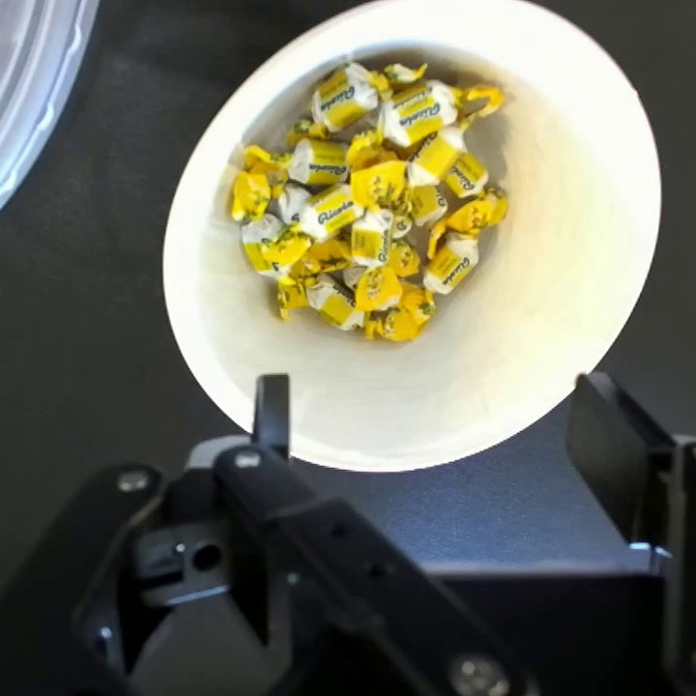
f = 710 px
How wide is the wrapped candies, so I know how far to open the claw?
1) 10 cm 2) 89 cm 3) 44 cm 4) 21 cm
1
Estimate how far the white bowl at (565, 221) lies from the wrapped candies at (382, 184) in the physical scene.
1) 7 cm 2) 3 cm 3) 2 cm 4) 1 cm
1
